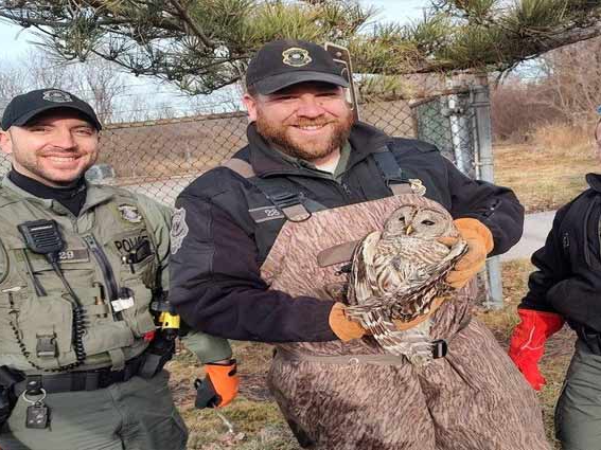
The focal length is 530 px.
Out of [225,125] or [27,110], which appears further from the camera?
[225,125]

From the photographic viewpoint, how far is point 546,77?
24.0 metres

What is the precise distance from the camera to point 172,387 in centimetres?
467

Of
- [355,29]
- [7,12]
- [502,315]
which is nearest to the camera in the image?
[7,12]

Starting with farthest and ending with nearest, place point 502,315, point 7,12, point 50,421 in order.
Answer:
point 502,315
point 7,12
point 50,421

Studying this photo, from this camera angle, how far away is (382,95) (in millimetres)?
3575

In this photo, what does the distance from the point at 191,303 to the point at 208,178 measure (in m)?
0.47

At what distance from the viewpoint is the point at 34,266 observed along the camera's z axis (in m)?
2.24

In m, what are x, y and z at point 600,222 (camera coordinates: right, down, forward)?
(1.36, -0.01, 2.32)

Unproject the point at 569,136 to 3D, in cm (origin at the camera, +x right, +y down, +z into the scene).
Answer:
(1010, -334, 1928)

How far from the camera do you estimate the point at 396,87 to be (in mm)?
3561

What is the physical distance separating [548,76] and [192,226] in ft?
83.7

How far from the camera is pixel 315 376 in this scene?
73.5 inches

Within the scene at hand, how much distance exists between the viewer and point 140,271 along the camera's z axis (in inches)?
97.6

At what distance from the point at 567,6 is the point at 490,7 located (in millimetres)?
443

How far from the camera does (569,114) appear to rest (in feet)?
72.0

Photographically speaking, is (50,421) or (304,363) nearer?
(304,363)

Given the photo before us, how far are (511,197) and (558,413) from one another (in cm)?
116

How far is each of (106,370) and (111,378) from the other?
57 millimetres

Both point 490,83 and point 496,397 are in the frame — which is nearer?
point 496,397

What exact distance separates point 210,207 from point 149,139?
4.40m

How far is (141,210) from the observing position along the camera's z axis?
8.60 ft

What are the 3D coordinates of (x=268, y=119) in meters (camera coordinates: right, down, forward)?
(-0.12, -0.41, 2.02)
